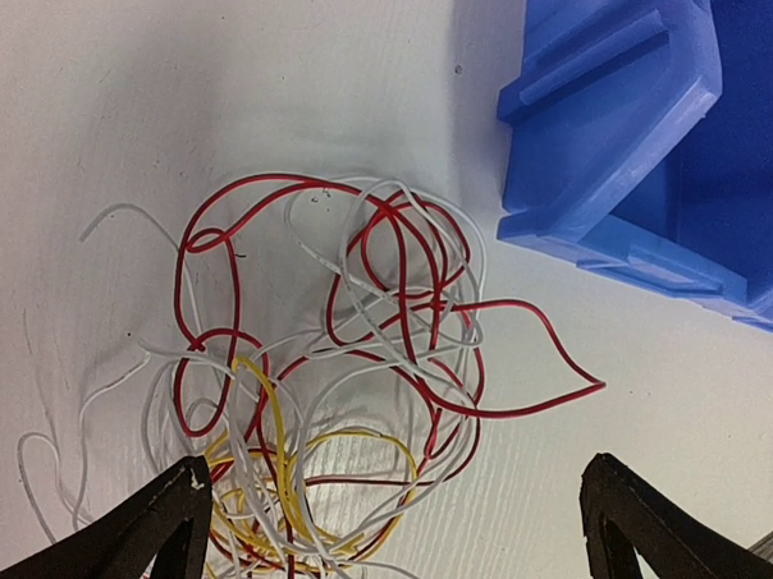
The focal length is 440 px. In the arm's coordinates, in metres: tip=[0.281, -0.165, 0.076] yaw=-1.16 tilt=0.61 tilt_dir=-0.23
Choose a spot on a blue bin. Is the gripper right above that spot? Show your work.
Blue bin: pixel (661, 106)
Where the gripper would land: (323, 406)
Offset right in the image ≈ 0.061 m
Offset up in the image ≈ 0.093 m
Image right, in the arm's axes = (cos(yaw), sin(yaw)) = (cos(-1.16), sin(-1.16)) = (0.399, -0.917)
Image up, in the arm's axes = (-sin(yaw), cos(yaw)) = (0.917, 0.399)
Move = offset right × image right + offset up × image up = 0.061 × (0.399, -0.917) + 0.093 × (0.917, 0.399) = (0.110, -0.019) m
Target = tip + move = (0.281, -0.165) + (0.110, -0.019) = (0.391, -0.184) m
Length of the move = √(0.110² + (-0.019)²) = 0.112 m
Lined up (within 0.02 m)? 0.112 ≥ 0.02, so no
